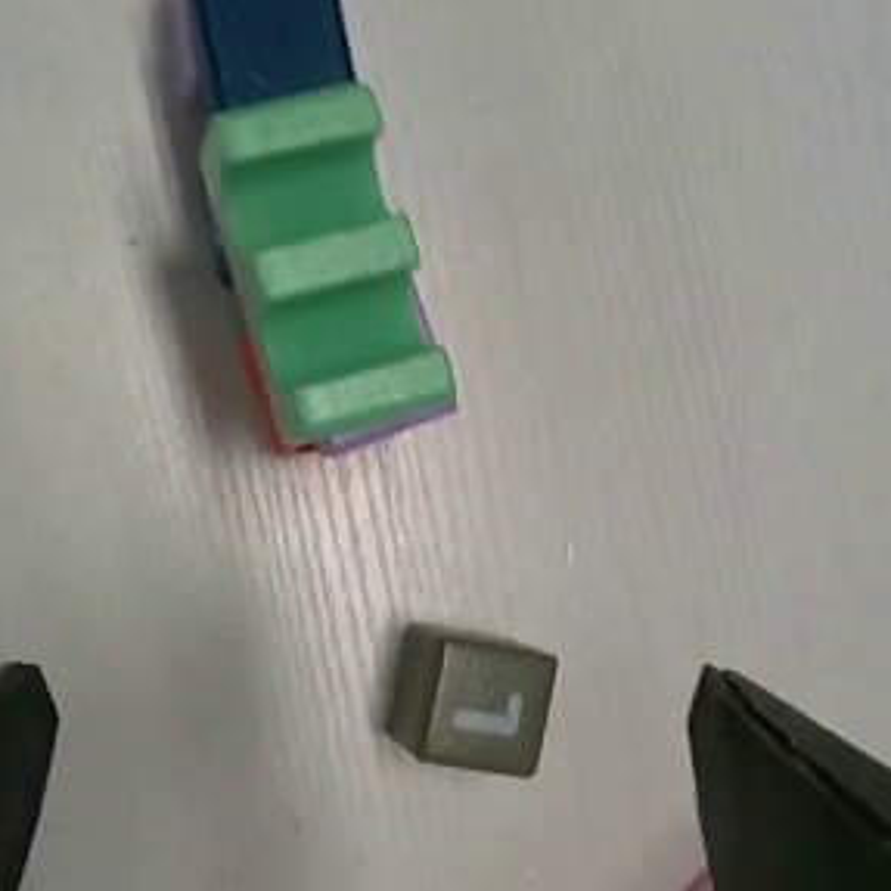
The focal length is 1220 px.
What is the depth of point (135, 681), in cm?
28.4
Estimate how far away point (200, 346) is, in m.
0.285
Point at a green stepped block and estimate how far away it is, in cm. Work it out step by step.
Pixel: (327, 262)
Opposite edges: (279, 100), (370, 425)
Size in the image = √((370 - 279)² + (425 - 100)²) = 337 px
Real size ≈ 6.0 cm
Depth = focal length · real size / size in the image = 1220 · 6.0 / 337 = 21.7 cm
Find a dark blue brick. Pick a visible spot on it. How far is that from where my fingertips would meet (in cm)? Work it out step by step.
Where the fingertips would meet: pixel (368, 697), depth ≈ 14.9 cm
Dark blue brick: pixel (271, 32), depth ≈ 24.2 cm
Ahead = object depth - fingertip depth = 24.2 - 14.9 = 9.3 cm
Right of the fingertips ≈ -2.3 cm
Down from the fingertips ≈ -12.2 cm
Distance = √(ahead² + right² + down²) = √(9.3² + (-2.3)² + (-12.2)²) = 15.5 cm
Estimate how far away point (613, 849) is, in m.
0.317
